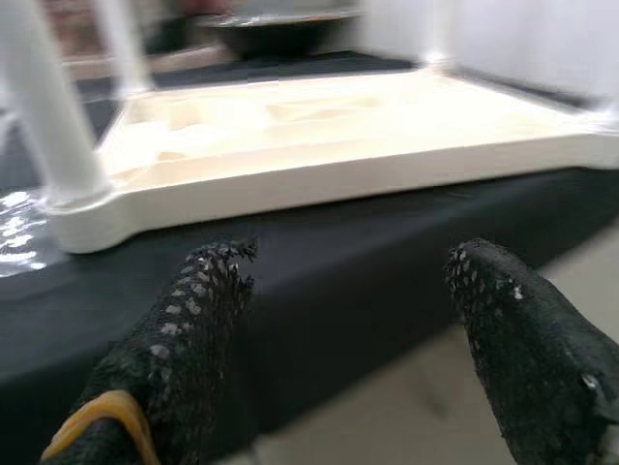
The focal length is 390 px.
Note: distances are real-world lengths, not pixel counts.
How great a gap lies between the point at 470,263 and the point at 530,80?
701mm

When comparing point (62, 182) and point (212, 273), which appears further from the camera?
point (62, 182)

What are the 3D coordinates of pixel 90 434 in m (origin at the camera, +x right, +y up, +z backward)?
(-0.029, -0.027, -0.052)

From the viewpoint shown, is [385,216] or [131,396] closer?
[131,396]

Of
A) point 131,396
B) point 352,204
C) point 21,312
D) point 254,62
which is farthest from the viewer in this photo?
point 254,62

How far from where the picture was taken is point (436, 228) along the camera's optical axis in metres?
0.280

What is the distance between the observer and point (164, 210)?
27.0cm

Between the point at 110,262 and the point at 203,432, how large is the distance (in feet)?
0.697

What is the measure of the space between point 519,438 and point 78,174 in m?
0.264

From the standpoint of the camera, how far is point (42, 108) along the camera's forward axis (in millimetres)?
227

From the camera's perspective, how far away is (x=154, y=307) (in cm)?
7.0

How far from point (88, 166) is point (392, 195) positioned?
21.8 cm

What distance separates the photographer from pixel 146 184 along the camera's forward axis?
27.9 centimetres

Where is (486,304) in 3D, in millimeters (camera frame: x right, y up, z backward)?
(37, -16, -81)

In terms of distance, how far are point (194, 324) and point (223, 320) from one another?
0.013 metres

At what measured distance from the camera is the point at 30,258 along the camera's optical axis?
25.9 centimetres

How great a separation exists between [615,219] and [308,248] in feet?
1.139

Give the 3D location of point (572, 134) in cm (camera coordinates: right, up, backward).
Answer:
(23.3, 8.3, -34.6)

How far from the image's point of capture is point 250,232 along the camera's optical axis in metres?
0.274

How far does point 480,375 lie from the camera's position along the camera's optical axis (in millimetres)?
81

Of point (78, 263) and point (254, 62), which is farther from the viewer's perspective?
point (254, 62)

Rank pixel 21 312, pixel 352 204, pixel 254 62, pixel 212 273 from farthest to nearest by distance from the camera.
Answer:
1. pixel 254 62
2. pixel 352 204
3. pixel 21 312
4. pixel 212 273

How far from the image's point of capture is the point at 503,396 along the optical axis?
2.84 inches
